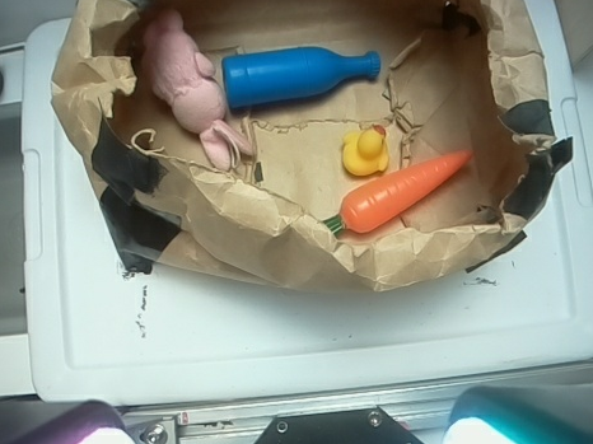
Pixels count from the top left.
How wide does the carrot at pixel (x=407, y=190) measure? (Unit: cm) I'd estimate 2.5 centimeters.
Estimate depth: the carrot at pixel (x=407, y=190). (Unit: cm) It's about 27.9 centimeters away.
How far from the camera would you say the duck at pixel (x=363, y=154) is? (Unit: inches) The camera is 11.2 inches from the duck at pixel (x=363, y=154).
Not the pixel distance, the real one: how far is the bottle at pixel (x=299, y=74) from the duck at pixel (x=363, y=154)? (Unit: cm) Somewhere around 6.9 centimeters.
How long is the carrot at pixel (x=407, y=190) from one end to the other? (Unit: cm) My estimate is 10.0 centimeters.
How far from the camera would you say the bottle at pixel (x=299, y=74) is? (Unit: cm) The camera is 27.9 centimeters from the bottle at pixel (x=299, y=74).
